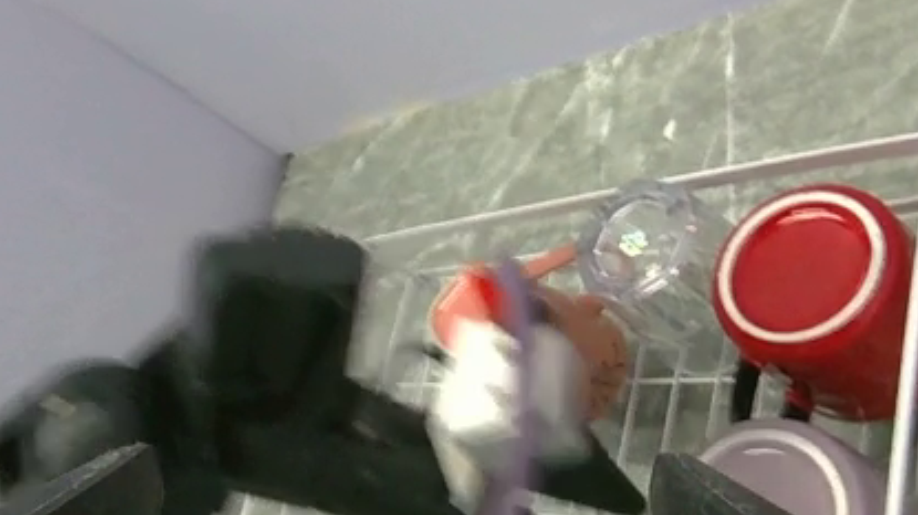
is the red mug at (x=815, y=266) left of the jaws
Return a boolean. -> False
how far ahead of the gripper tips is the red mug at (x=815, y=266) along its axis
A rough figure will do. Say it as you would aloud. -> One hundred eighty-three millimetres
